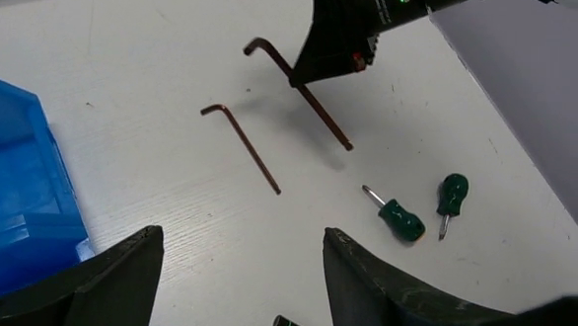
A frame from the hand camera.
Would the blue bin at column 16, row 227 be cut away before the middle if you cropped the photo bit by bit from its right side?
no

In the camera's view, which way, left or right, should the thin brown L-shaped hex key at column 328, row 120 be pushed to move it toward the gripper?
left

